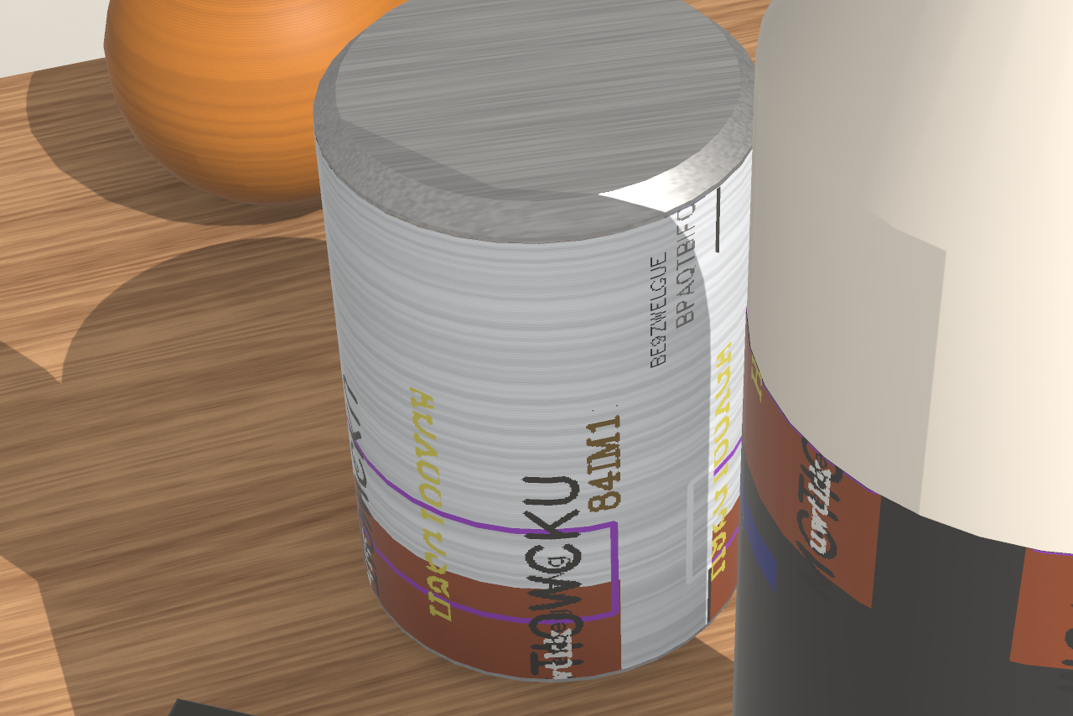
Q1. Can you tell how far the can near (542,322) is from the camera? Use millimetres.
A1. 370

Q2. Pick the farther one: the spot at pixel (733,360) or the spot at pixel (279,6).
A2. spot at pixel (279,6)

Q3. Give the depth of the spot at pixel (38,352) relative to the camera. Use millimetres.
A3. 506

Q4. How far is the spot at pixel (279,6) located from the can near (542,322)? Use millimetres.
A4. 154

